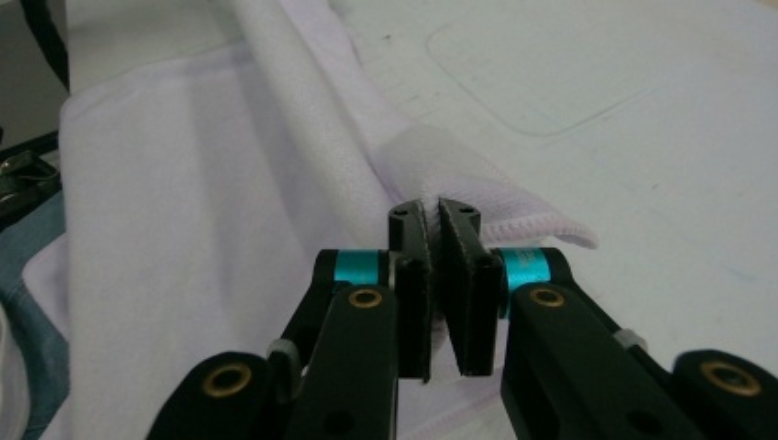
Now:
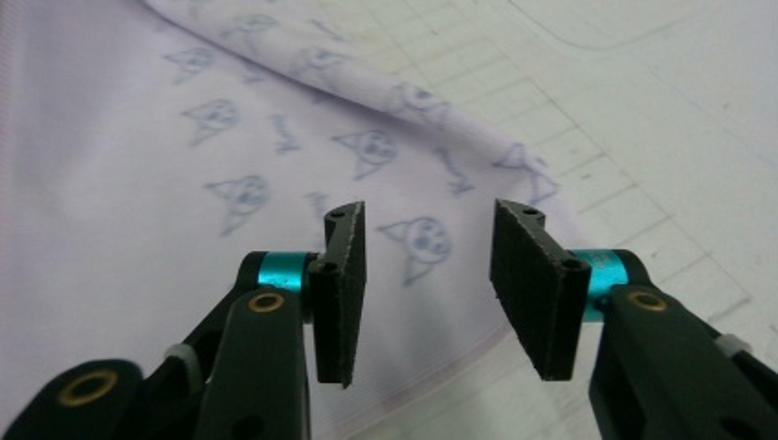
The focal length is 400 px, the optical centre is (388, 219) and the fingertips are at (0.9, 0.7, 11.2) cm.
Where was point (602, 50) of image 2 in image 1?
[548, 136]
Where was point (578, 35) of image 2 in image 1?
[528, 122]
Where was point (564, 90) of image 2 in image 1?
[513, 176]
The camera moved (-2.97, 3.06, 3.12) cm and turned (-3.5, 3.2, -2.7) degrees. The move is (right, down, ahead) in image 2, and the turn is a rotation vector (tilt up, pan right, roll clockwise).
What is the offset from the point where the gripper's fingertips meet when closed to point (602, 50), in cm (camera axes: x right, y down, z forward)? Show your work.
Same point in image 1: (548, 136)
Lens distortion: small
Without the rotation = (548, 136) rotated by (3.5, -3.2, 2.7) degrees = (529, 119)
Shift in x = 529 − 602 = -73 px
Pixels from centre = 529 − 388 = 141 px
Depth = (focal length × move right − pixels from centre × move ahead) / shift = (400 × (-2.97) − 141 × 3.12) / (-73) = (-1188 − 439.92) / (-73) = -1627.92 / (-73) = 22.3 cm
Right of the camera ≈ 12.1 cm
Down from the camera ≈ -9.5 cm
Offset = (right, down, depth) − fingertips = (12.1, -9.5, 22.3) − (0.9, 0.7, 11.2) = (11.2, -10.2, 11.1) cm
Is that point where the fingertips would close? no
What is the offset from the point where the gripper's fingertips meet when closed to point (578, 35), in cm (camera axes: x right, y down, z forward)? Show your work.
Same point in image 1: (528, 122)
Lens distortion: small
Without the rotation = (528, 122) rotated by (3.5, -3.2, 2.7) degrees = (510, 104)
Shift in y = 104 − 35 = 69 px
Pixels from centre = 104 − 219 = -115 px
Depth = (focal length × move down − pixels from centre × move ahead) / shift = (400 × 3.06 − (-115) × 3.12) / 69 = (1224 − (-358.8)) / 69 = 1582.8 / 69 = 22.9 cm
Right of the camera = (x − centre x) × depth / focal length = (578 − 388) × 22.9 / 400 = 10.9 cm
Down from the camera = (y − centre y) × depth / focal length = (35 − 219) × 22.9 / 400 = -10.5 cm
Offset = (right, down, depth) − fingertips = (10.9, -10.5, 22.9) − (0.9, 0.7, 11.2) = (10.0, -11.2, 11.7) cm
Is that point where the fingertips would close? no
